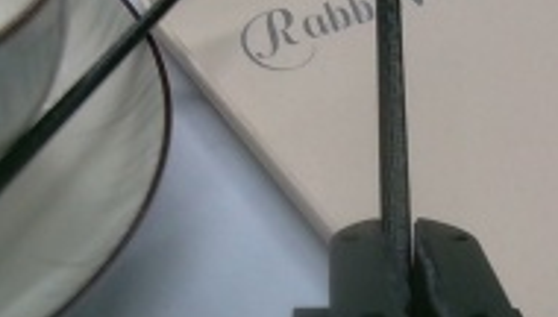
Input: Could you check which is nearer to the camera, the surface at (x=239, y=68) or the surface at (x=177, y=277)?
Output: The surface at (x=177, y=277)
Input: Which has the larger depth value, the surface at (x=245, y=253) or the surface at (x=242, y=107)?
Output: The surface at (x=242, y=107)
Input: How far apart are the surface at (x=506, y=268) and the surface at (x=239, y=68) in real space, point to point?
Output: 121 mm
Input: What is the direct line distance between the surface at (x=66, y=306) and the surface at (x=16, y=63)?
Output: 52 mm
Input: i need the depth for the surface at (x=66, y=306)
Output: 141 mm
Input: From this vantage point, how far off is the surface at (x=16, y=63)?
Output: 140 mm
